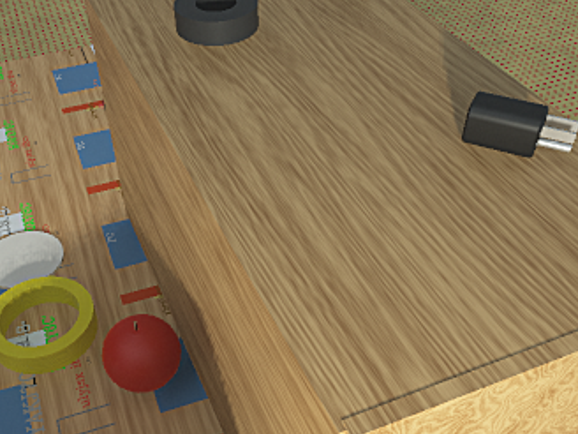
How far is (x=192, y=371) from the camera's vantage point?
610 mm

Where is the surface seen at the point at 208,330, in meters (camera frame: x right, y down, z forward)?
(-0.058, 0.083, 0.493)

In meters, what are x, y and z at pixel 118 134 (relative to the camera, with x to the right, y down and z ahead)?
(-0.162, -0.078, 0.650)

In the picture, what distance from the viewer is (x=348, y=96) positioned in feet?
1.556

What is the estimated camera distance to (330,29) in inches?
21.59

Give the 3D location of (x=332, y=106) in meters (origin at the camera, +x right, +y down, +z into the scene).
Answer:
(0.028, -0.072, 0.464)

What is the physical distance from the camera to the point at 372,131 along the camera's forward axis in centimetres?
44.3

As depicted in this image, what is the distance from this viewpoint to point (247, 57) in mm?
515

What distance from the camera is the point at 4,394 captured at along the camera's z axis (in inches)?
23.06

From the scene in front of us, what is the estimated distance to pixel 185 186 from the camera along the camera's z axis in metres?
0.427

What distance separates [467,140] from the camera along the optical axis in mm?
427

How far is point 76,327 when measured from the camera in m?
0.615
